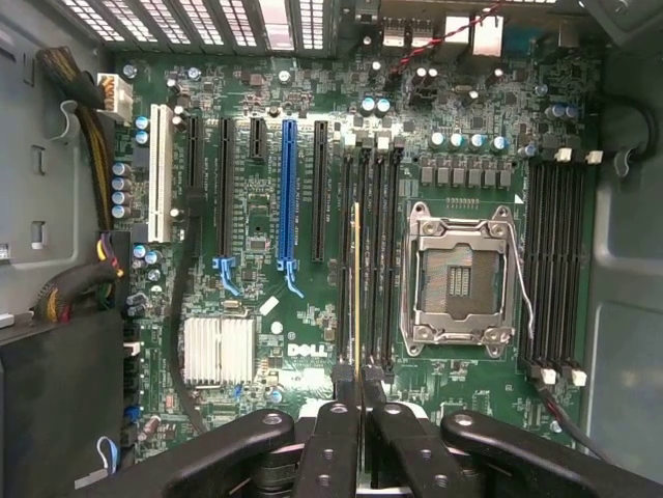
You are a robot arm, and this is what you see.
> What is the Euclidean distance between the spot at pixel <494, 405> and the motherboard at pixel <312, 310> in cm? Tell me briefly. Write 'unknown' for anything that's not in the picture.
Around 14.2 centimetres, point to point.
